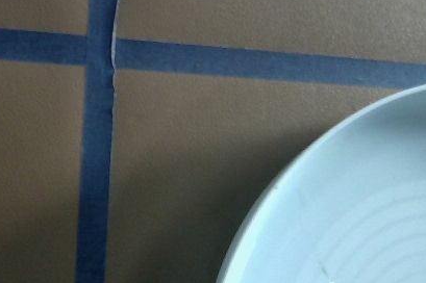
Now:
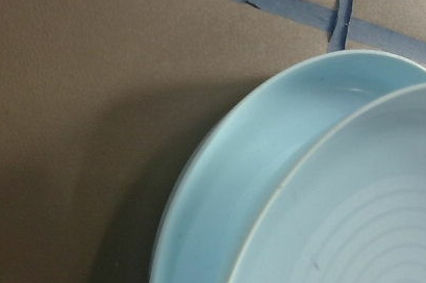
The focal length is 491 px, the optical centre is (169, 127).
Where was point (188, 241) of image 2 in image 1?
out of view
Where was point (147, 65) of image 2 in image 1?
out of view
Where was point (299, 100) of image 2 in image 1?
out of view
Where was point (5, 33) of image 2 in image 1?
out of view
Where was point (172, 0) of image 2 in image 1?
out of view
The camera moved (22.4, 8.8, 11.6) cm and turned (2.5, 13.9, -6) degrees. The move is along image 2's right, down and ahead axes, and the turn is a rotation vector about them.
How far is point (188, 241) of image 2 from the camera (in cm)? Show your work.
Same point in image 1: out of view, so can't triangulate
Depth by eye: about 18.6 cm
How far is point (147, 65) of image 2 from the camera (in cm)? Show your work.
Same point in image 1: out of view, so can't triangulate
Depth by eye: about 17.5 cm
